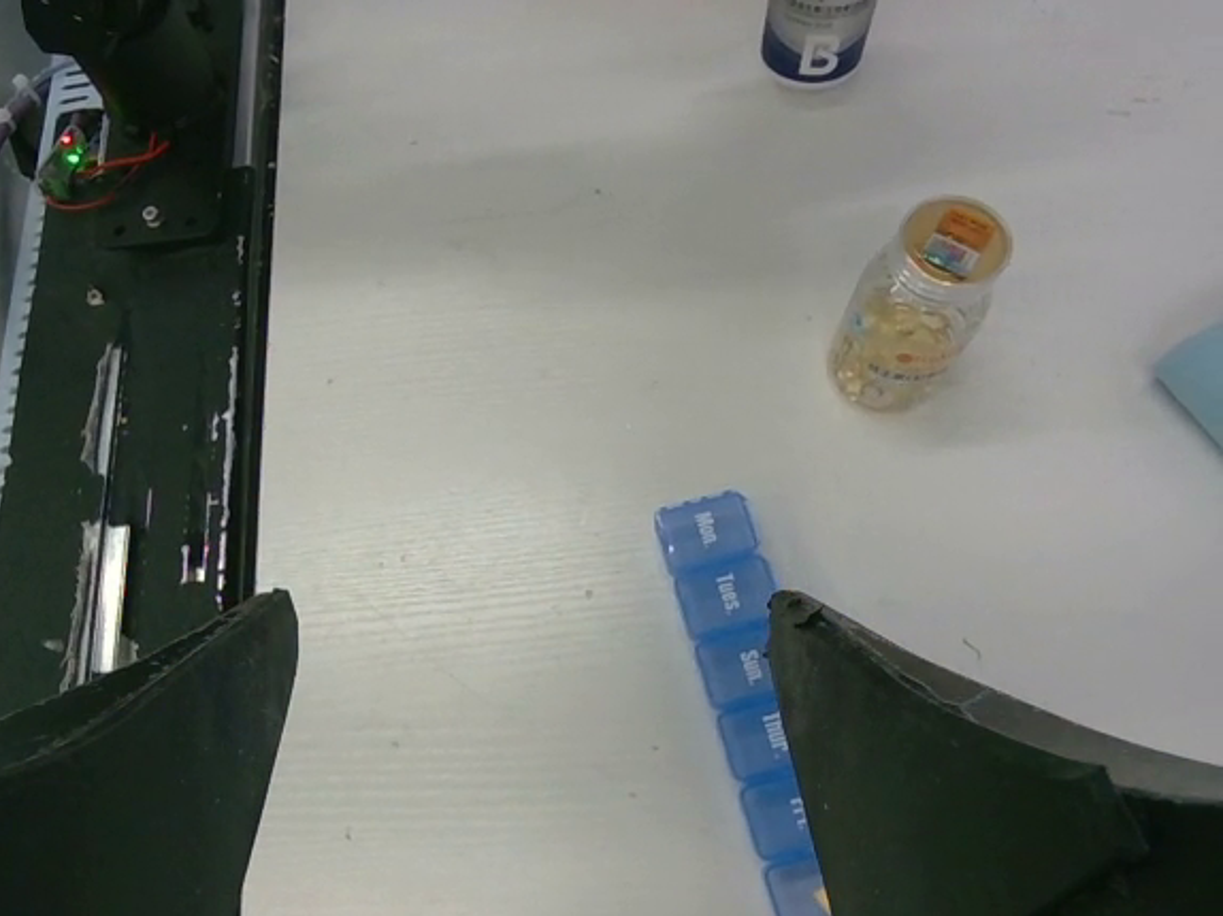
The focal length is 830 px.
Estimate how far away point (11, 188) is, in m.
0.468
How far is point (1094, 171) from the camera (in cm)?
40.9
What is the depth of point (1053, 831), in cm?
6.8
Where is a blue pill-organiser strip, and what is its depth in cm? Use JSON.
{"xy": [708, 537], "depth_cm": 34.2}
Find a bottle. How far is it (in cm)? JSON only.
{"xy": [921, 297], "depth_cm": 30.6}
